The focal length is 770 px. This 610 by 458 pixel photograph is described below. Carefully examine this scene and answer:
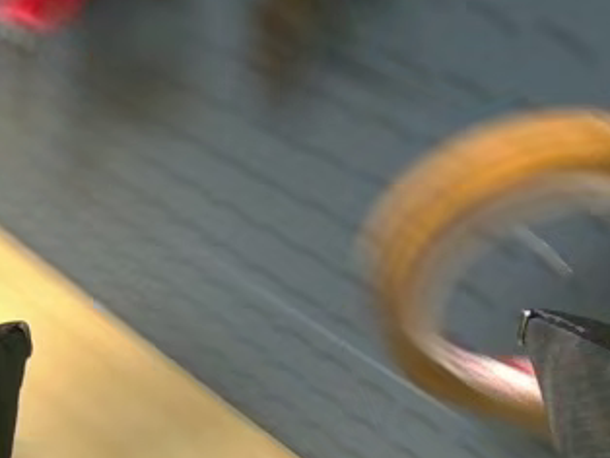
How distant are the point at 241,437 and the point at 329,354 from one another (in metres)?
0.087

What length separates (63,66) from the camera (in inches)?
14.68

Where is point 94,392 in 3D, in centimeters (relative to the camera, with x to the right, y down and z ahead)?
(-11.5, 9.0, 40.5)

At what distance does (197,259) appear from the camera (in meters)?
0.376

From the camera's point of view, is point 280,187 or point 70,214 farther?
point 70,214

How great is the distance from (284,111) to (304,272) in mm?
72

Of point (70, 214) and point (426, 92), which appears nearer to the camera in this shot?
point (426, 92)

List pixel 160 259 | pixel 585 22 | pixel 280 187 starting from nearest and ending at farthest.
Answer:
1. pixel 585 22
2. pixel 280 187
3. pixel 160 259

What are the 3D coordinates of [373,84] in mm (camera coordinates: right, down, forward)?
(23, -49, 271)

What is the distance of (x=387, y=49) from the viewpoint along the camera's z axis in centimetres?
26.2

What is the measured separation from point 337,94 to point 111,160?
148mm

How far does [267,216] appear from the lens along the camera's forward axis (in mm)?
332

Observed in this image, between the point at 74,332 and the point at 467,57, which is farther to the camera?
the point at 74,332

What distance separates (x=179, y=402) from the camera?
41.0 centimetres

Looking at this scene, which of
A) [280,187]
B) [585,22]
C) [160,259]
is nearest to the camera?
[585,22]

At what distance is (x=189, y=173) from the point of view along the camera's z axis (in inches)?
13.79

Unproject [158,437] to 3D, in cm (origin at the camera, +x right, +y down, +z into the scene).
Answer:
(-7.6, 10.9, 39.0)

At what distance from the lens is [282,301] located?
351mm

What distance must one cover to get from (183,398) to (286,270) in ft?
0.392

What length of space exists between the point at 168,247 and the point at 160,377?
0.083 meters

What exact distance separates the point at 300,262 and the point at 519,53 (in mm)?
133

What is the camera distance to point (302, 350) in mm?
357

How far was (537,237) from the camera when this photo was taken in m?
0.257
